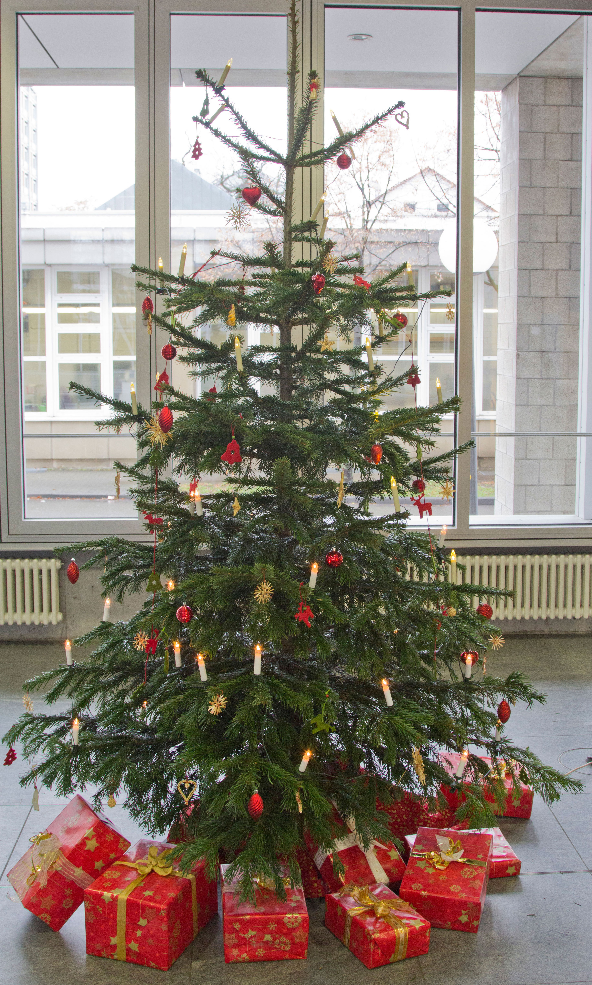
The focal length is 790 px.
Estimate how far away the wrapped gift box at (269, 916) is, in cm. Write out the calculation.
Edges: (224, 876), (225, 962)
Physical span ≈ 21.7 cm
Span in the image = √((225 - 224)² + (962 - 876)²) = 86 px
Distance from the camera = focal length · physical span / span in the image = 790 · 21.7 / 86 = 199.3 cm
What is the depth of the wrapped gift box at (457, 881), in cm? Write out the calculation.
Edges: (451, 830), (437, 927)
Physical span ≈ 26.8 cm
Span in the image = √((451 - 437)² + (927 - 830)²) = 98 px
Distance from the camera = focal length · physical span / span in the image = 790 · 26.8 / 98 = 216.0 cm
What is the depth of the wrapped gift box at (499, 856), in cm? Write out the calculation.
Edges: (409, 850), (508, 843)
Physical span ≈ 30.1 cm
Span in the image = √((508 - 409)² + (850 - 843)²) = 99 px
Distance from the camera = focal length · physical span / span in the image = 790 · 30.1 / 99 = 240.2 cm
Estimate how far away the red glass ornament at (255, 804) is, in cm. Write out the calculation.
Edges: (258, 792), (251, 818)
Physical span ≈ 6.3 cm
Span in the image = √((258 - 251)² + (818 - 792)²) = 27 px
Distance from the camera = focal length · physical span / span in the image = 790 · 6.3 / 27 = 184.3 cm
